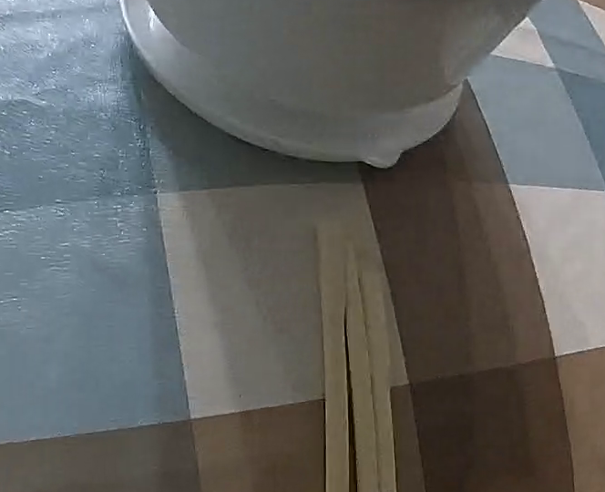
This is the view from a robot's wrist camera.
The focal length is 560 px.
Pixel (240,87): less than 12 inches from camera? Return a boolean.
True
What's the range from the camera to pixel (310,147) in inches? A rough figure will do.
~6 inches
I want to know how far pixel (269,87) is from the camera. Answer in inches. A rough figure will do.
~6 inches
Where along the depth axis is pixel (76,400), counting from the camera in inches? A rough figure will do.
~5 inches
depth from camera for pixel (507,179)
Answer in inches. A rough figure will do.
~8 inches
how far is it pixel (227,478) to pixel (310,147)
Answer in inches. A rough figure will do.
~4 inches
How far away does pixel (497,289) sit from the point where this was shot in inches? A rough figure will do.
~7 inches
